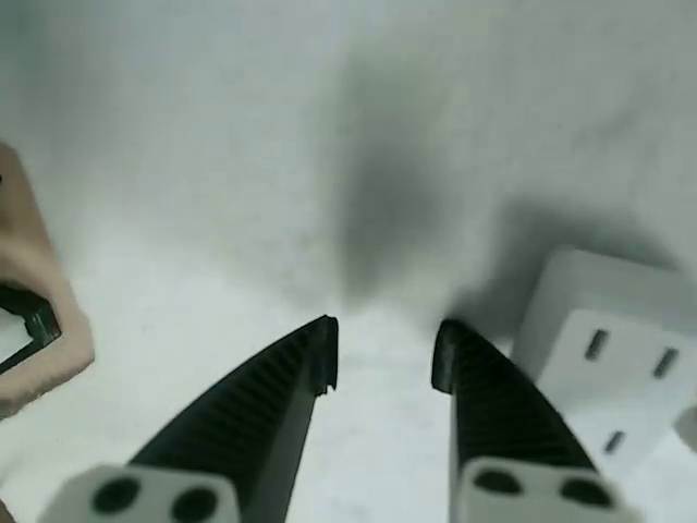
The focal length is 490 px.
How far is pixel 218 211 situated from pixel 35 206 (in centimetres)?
5.9

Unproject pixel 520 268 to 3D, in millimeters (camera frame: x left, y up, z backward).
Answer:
(-39, -2, -118)

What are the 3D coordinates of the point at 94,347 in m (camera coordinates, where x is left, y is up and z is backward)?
(0.088, -0.028, -0.164)

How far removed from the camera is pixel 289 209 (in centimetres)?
12.5

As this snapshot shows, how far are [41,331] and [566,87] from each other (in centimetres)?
16.2

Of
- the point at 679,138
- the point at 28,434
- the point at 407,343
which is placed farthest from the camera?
the point at 28,434

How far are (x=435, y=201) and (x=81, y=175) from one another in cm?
9.7

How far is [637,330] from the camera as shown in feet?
0.340

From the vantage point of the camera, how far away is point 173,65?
4.58 inches

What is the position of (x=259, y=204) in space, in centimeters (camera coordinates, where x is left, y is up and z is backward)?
(2.5, 1.5, -12.7)

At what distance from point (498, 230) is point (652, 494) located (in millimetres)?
89

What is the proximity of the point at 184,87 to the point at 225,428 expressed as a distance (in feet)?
0.260

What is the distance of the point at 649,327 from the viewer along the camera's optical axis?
0.103 meters

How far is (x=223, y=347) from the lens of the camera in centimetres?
15.0

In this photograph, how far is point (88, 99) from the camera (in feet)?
0.409

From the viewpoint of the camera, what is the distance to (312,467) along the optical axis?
16.5cm

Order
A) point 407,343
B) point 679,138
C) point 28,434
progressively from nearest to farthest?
point 679,138, point 407,343, point 28,434

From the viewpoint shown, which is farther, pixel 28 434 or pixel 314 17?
pixel 28 434

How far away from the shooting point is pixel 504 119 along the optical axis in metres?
0.104

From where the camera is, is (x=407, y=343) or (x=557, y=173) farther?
(x=407, y=343)

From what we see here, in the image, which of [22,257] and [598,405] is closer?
[598,405]

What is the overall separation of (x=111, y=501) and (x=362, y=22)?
0.319 ft

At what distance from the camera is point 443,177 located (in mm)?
112
